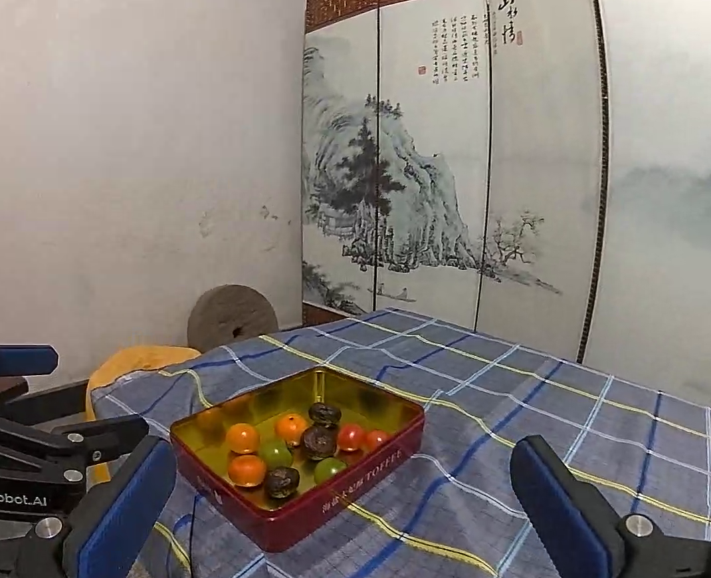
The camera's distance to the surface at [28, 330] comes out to 50.9 inches.
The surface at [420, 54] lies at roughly 54.9 inches from the camera.
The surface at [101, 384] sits 33.7 inches from the camera.
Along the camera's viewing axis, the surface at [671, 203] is 29.5 inches out.
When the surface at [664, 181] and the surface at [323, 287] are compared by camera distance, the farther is the surface at [323, 287].
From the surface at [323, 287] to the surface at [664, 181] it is 62.1 inches.
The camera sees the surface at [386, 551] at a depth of 11.6 inches.
